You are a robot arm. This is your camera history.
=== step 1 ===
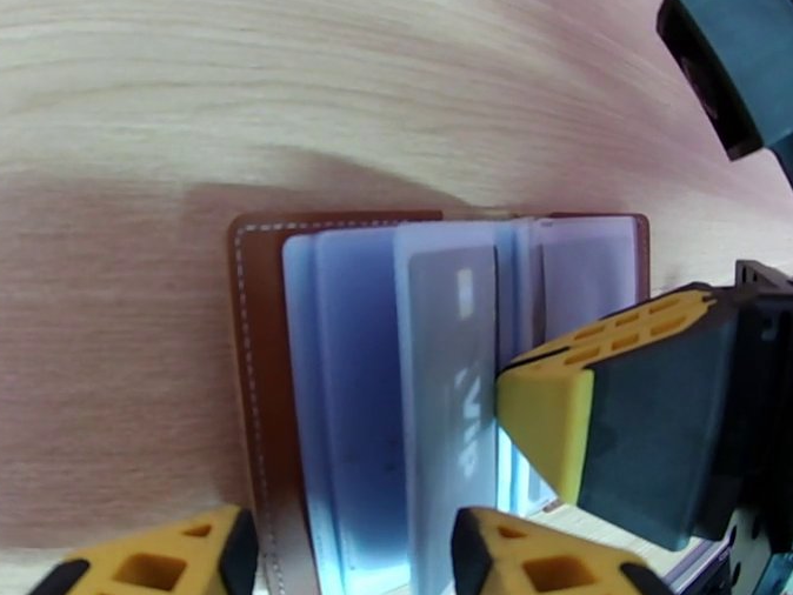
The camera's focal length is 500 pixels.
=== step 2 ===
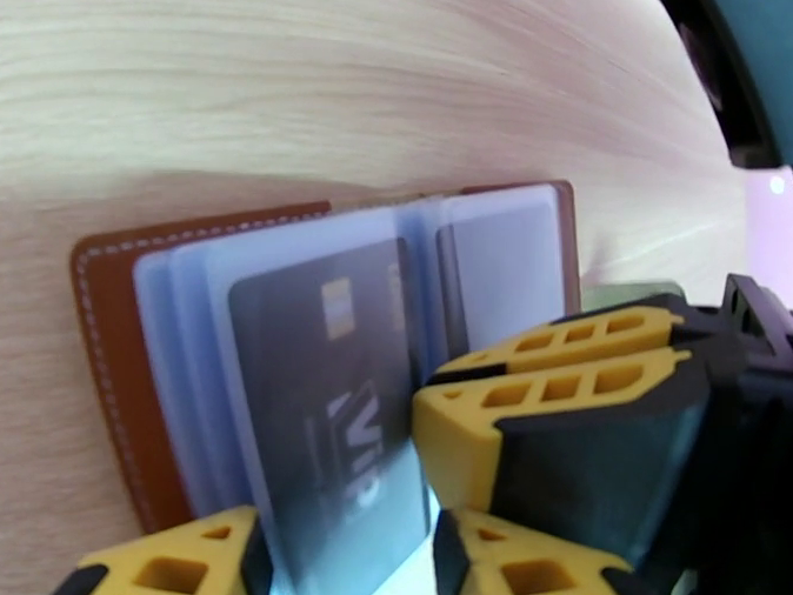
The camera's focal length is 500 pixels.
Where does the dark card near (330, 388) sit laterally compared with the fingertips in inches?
0.2 in left
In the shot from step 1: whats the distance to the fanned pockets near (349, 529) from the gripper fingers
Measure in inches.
1.0 in
